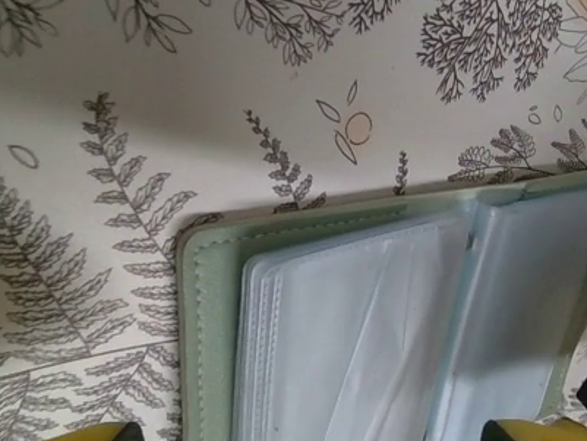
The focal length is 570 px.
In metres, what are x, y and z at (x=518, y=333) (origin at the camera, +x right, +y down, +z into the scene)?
(0.073, 0.036, 0.181)

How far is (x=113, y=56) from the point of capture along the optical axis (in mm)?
95

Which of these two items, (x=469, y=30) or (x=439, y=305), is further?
(x=439, y=305)

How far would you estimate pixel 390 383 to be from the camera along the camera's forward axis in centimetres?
15.4

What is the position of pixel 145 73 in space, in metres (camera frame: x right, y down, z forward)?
(-0.025, -0.025, 0.098)

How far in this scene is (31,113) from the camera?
9.1 centimetres

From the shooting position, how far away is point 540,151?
16.6 cm

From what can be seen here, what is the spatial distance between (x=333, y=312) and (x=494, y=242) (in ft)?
0.18

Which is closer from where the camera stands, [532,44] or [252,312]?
[252,312]

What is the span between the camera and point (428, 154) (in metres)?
0.14

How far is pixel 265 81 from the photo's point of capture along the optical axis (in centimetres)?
11.1

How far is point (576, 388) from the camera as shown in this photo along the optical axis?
0.24 m

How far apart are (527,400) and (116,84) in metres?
0.18

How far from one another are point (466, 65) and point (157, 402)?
0.11 m

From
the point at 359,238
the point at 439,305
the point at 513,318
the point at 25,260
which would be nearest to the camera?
the point at 25,260

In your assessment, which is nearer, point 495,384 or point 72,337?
point 72,337

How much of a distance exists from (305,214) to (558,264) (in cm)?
9.7

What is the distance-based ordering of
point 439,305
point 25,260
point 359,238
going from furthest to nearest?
point 439,305, point 359,238, point 25,260

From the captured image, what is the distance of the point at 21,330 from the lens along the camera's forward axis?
0.340 ft

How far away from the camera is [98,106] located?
0.10 metres

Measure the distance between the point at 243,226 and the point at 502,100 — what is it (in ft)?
0.26

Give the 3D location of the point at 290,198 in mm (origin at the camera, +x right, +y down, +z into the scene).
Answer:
(-1, -5, 125)

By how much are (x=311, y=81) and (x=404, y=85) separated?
0.083 feet
